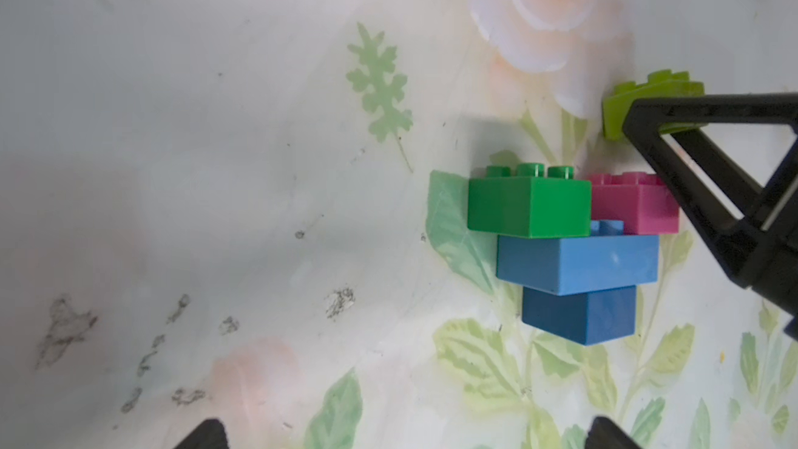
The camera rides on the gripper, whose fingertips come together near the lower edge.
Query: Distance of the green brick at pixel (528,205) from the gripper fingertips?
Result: 7.8 cm
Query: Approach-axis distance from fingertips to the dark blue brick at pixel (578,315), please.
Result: 6.3 cm
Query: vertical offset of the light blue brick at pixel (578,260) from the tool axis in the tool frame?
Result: up by 0.6 cm
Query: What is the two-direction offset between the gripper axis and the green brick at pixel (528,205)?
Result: right by 3.9 cm, up by 2.8 cm
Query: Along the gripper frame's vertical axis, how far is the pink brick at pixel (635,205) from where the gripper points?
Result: up by 1.4 cm
